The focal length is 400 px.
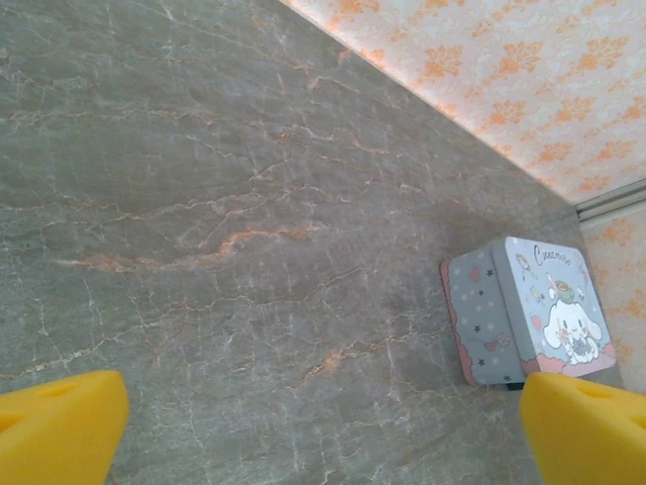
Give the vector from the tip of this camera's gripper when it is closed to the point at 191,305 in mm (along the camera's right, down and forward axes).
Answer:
(-79, 3, 150)

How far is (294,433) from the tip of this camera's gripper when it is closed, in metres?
0.18

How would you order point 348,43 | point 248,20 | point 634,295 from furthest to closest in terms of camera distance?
point 634,295, point 348,43, point 248,20

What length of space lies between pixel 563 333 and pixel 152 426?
0.35m

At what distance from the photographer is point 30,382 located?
0.609ft

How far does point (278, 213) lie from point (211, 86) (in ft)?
0.37

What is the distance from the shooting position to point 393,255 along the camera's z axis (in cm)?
37.3

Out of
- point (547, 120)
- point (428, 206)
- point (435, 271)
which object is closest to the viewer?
point (435, 271)

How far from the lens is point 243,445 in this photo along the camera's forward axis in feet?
0.77

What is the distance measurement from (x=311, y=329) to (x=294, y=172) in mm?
130

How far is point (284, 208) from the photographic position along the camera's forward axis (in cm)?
31.3

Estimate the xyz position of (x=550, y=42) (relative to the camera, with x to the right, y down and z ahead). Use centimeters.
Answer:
(27.8, -24.0, 47.1)

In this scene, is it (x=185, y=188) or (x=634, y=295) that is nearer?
(x=185, y=188)

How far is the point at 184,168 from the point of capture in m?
0.27

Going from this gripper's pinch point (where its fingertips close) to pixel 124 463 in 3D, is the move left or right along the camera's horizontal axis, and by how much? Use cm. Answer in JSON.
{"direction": "left", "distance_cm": 9.8}

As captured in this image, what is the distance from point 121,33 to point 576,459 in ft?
1.09

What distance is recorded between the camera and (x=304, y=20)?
41.2cm

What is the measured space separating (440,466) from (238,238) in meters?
0.24

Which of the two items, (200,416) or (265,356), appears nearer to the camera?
(200,416)

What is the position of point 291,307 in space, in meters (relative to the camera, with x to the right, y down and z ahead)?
(-0.019, 0.046, 0.286)

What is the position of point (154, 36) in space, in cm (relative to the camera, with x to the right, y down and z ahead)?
(-12.1, -15.3, 29.2)

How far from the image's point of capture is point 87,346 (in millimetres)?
204

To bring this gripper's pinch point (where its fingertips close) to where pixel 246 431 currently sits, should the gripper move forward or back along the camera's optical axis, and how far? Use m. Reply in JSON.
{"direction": "forward", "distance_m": 0.145}

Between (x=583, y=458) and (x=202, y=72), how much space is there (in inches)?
12.74

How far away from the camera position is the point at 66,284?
20.7 centimetres

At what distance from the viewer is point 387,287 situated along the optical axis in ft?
1.16

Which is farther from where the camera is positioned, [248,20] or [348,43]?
[348,43]
